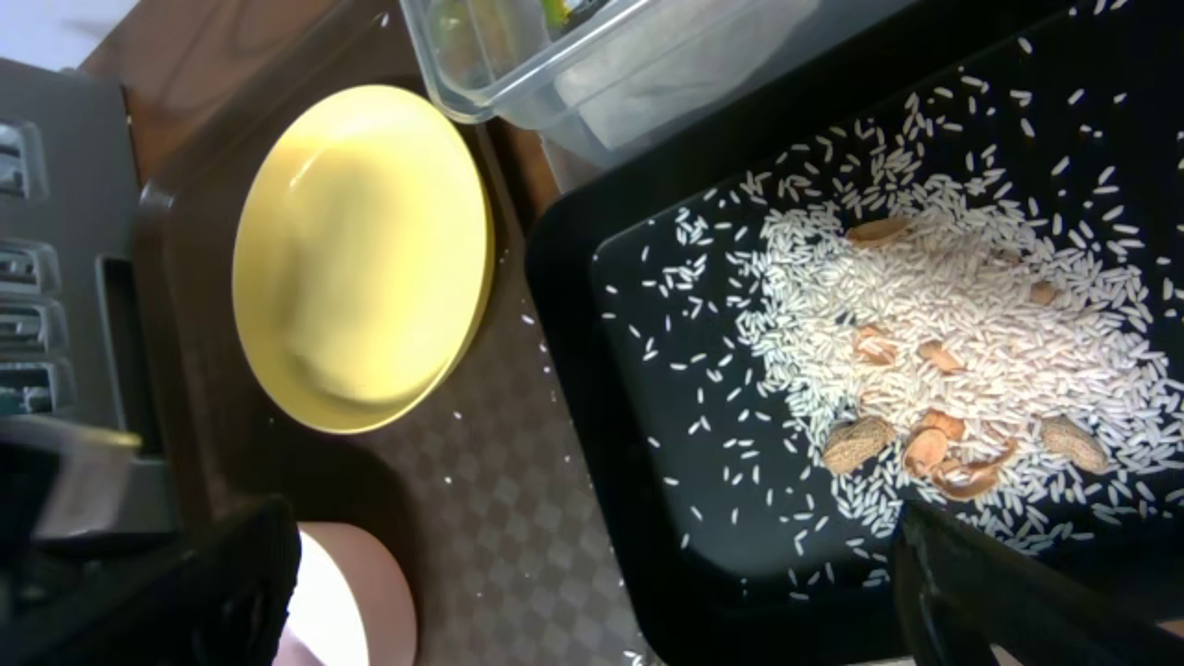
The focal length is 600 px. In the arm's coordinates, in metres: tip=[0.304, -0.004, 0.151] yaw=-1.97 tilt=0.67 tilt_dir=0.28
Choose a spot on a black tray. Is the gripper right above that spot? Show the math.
Black tray: at (722, 616)
Going straight down, the gripper lands at: (767, 449)
Gap right in the image ~ -0.019 m
Gap up in the image ~ -0.068 m
Image right, in the arm's axes = (cos(yaw), sin(yaw)) = (cos(-1.97), sin(-1.97)) = (-0.389, -0.921)
Image up, in the arm's axes = (-sin(yaw), cos(yaw)) = (0.921, -0.389)
Move = gap right * image right + gap up * image up = -0.019 * (-0.389, -0.921) + (-0.068) * (0.921, -0.389) = (-0.055, 0.044) m
Goal = tip + move = (0.304, -0.004) + (-0.055, 0.044) = (0.249, 0.040) m
Distance to move = sqrt((-0.055)**2 + 0.044**2) = 0.070 m
Lined up (within 0.02 m)? 0.070 >= 0.02, so no
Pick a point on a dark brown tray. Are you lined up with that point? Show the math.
Dark brown tray: at (463, 487)
Going straight down, the gripper lands at: (767, 449)
Gap right in the image ~ -0.148 m
Gap up in the image ~ -0.028 m
Image right, in the arm's axes = (cos(yaw), sin(yaw)) = (cos(-1.97), sin(-1.97)) = (-0.389, -0.921)
Image up, in the arm's axes = (-sin(yaw), cos(yaw)) = (0.921, -0.389)
Move = gap right * image right + gap up * image up = -0.148 * (-0.389, -0.921) + (-0.028) * (0.921, -0.389) = (0.032, 0.147) m
Goal = tip + move = (0.304, -0.004) + (0.032, 0.147) = (0.336, 0.143) m
Distance to move = sqrt(0.032**2 + 0.147**2) = 0.150 m
Lined up (within 0.02 m)? 0.150 >= 0.02, so no
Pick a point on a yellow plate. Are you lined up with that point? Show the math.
Yellow plate: at (363, 246)
Going straight down, the gripper lands at: (767, 449)
Gap right in the image ~ -0.216 m
Gap up in the image ~ 0.098 m
Image right, in the arm's axes = (cos(yaw), sin(yaw)) = (cos(-1.97), sin(-1.97)) = (-0.389, -0.921)
Image up, in the arm's axes = (-sin(yaw), cos(yaw)) = (0.921, -0.389)
Move = gap right * image right + gap up * image up = -0.216 * (-0.389, -0.921) + 0.098 * (0.921, -0.389) = (0.174, 0.161) m
Goal = tip + move = (0.304, -0.004) + (0.174, 0.161) = (0.478, 0.157) m
Distance to move = sqrt(0.174**2 + 0.161**2) = 0.237 m
Lined up (within 0.02 m)? 0.237 >= 0.02, so no
